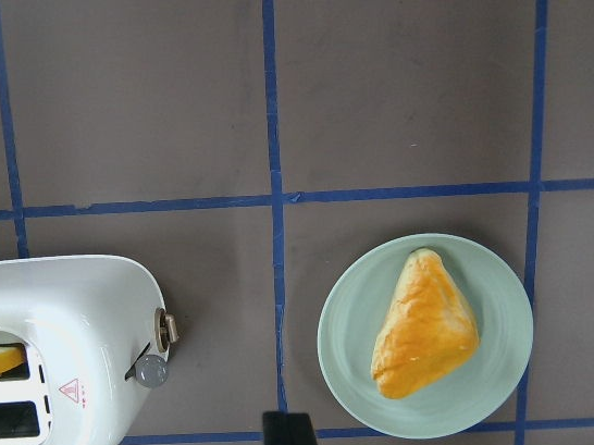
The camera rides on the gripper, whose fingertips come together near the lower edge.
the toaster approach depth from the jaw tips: 18 cm
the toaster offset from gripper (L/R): left 12 cm
